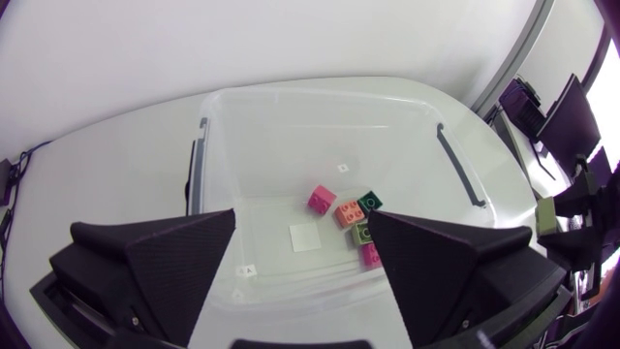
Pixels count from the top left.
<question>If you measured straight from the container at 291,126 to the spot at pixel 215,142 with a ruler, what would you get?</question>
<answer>Around 3 in</answer>
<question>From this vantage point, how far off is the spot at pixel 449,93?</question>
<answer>Around 37 in</answer>
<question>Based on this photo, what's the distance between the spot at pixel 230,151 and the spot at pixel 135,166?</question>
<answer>Around 9 in</answer>
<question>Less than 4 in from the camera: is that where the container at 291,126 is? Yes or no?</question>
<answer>No</answer>
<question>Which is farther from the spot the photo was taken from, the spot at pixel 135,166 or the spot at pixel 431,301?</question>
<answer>The spot at pixel 135,166</answer>
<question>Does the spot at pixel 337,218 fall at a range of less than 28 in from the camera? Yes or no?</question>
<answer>Yes</answer>
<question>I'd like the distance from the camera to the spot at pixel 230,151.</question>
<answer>Around 9 in</answer>
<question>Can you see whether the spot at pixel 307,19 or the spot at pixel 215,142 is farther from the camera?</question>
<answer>The spot at pixel 307,19</answer>
